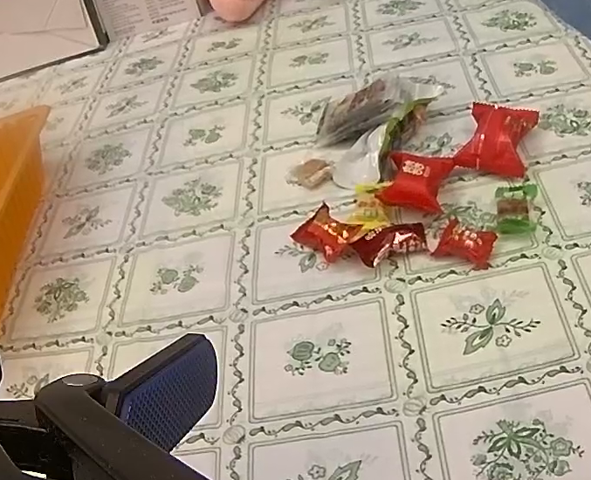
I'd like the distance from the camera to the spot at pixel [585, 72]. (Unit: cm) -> 52
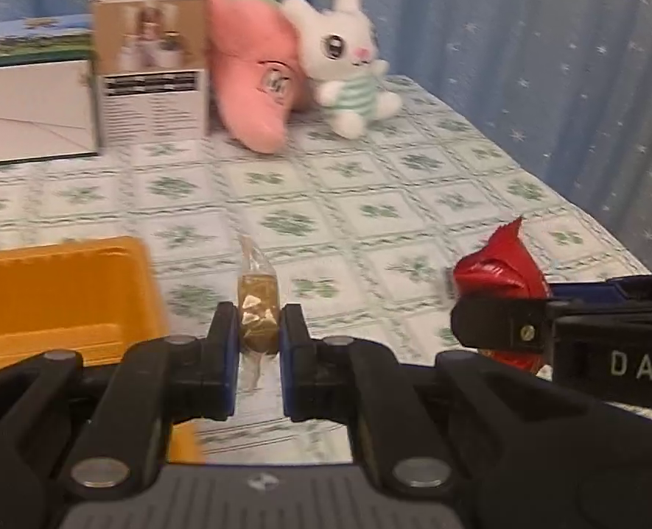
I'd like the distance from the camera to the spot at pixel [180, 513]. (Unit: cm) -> 6
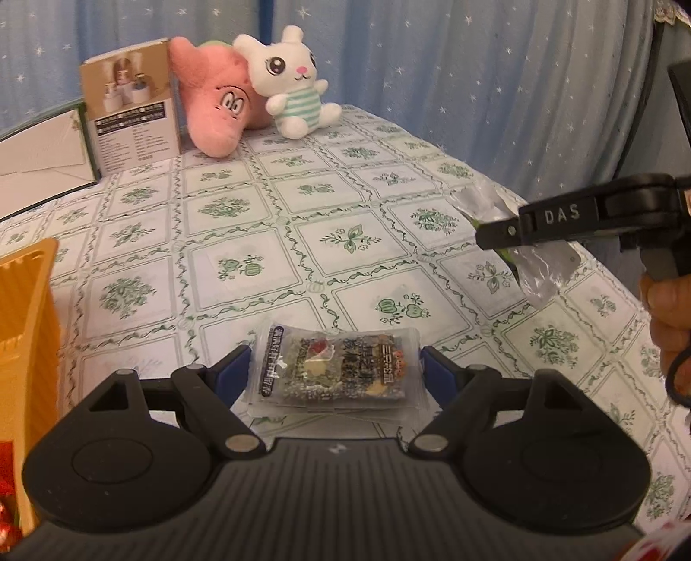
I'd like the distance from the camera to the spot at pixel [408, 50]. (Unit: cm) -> 63
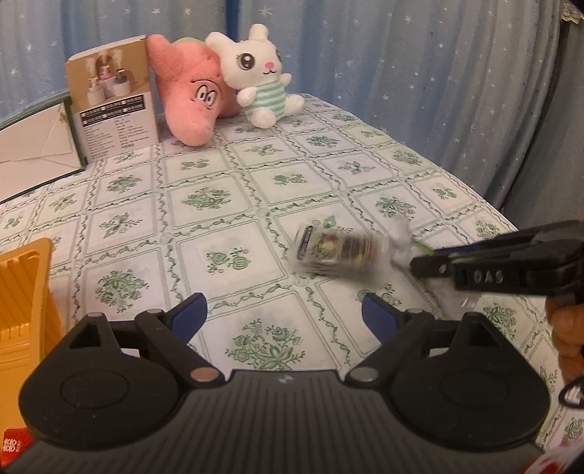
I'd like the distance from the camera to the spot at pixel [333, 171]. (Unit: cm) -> 35
